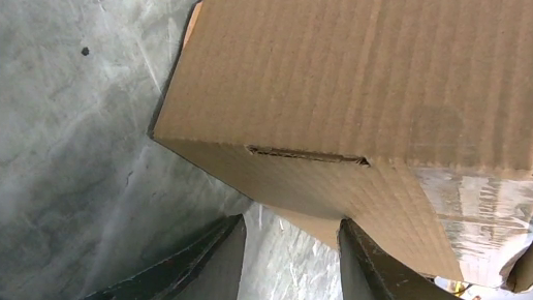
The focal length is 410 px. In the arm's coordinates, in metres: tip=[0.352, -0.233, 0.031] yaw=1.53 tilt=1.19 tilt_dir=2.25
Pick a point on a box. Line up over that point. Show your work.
Box: pixel (408, 97)
Spot straight below the gripper: (246, 217)
Gap right in the image ≈ -0.032 m (measured parallel to the ground, though from here the point appears right of the landing spot)
Gap up in the image ≈ 0.049 m
Image right, in the arm's axes = (cos(yaw), sin(yaw)) = (cos(1.53), sin(1.53)) = (0.041, 0.999)
Image up, in the arm's axes = (-sin(yaw), cos(yaw)) = (-0.999, 0.041)
Move = gap right × image right + gap up × image up = -0.032 × (0.041, 0.999) + 0.049 × (-0.999, 0.041) = (-0.050, -0.030) m
New position = tip + move = (0.352, -0.233) + (-0.050, -0.030) = (0.302, -0.263) m
Distance to move = √((-0.050)² + (-0.030)²) = 0.058 m
Lined up to begin with (within 0.02 m)? 0.058 ≥ 0.02, so no
